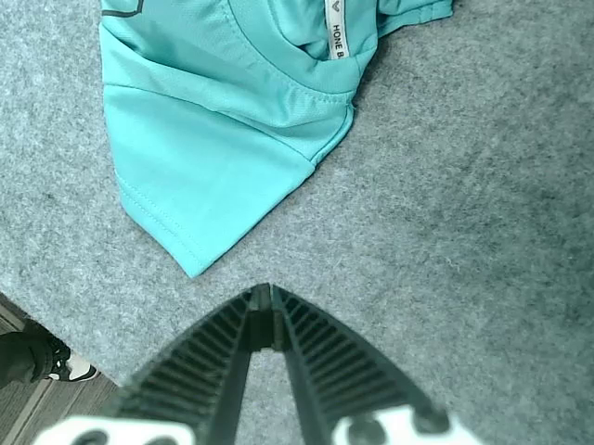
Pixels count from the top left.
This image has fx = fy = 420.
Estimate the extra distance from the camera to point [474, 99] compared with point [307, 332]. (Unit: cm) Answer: 12.4 centimetres
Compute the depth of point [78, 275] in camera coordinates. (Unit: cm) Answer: 28.1 centimetres
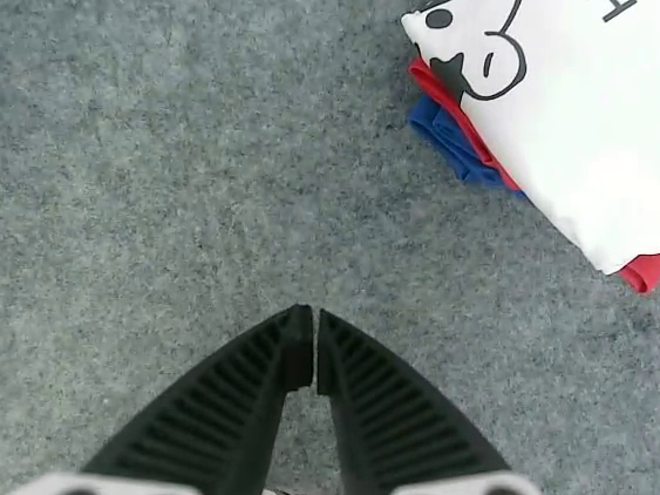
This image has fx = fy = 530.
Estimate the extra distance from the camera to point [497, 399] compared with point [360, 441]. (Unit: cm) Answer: 18.5 centimetres
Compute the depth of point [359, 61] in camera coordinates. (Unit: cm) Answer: 25.9 centimetres
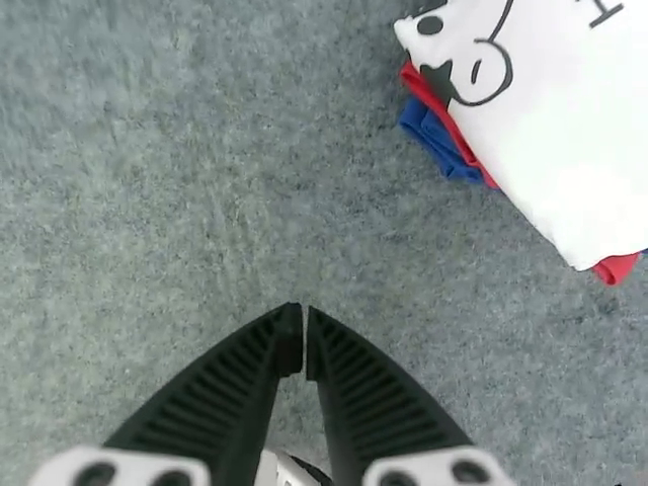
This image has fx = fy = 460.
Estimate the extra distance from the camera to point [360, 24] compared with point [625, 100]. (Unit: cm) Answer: 4.0 centimetres
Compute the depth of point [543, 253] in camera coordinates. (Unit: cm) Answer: 26.5 centimetres
